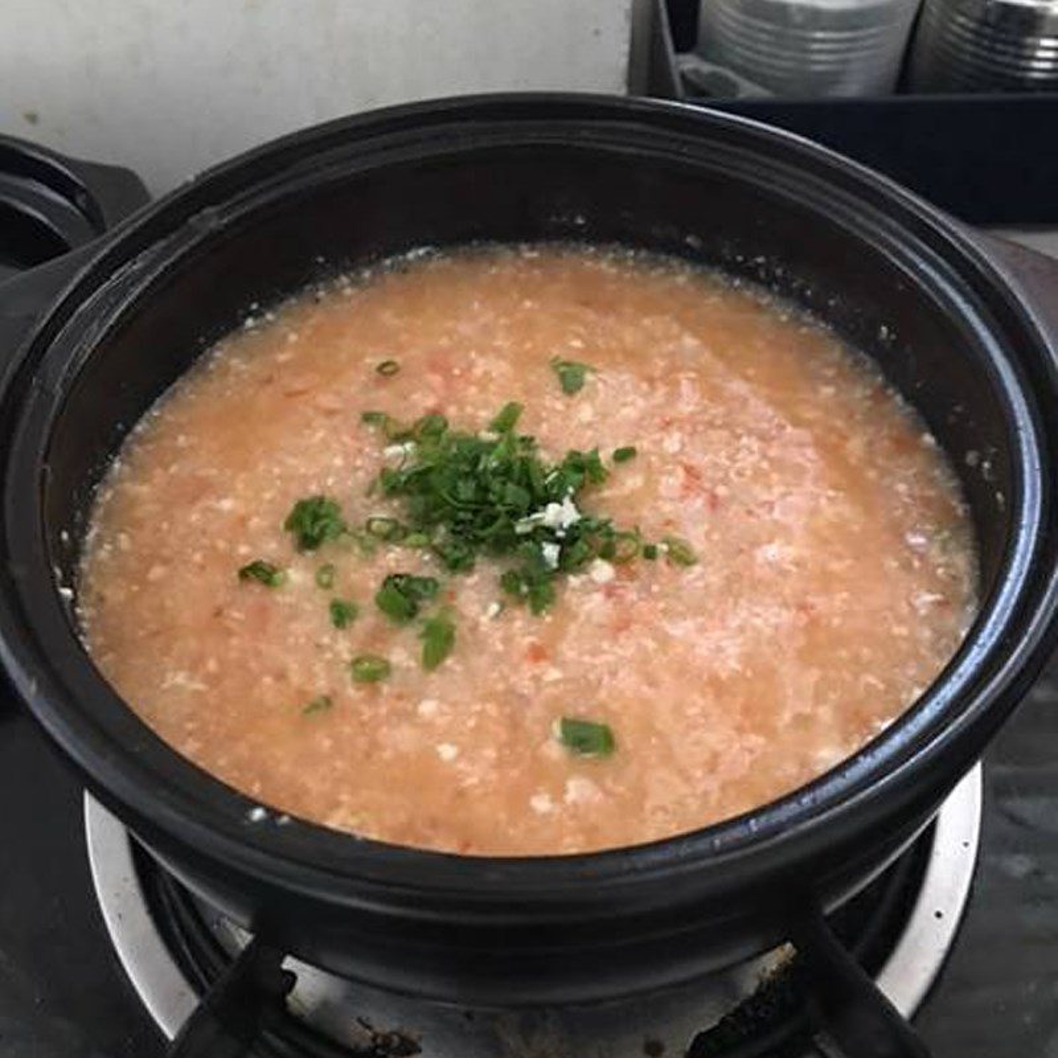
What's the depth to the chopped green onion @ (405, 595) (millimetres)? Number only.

543

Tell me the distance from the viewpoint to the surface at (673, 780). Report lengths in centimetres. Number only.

50.8

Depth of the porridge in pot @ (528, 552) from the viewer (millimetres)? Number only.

550

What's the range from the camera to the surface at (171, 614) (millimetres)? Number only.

549

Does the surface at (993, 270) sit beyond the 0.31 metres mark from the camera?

Yes

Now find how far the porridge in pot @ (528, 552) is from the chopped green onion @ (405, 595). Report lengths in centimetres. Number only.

3.1

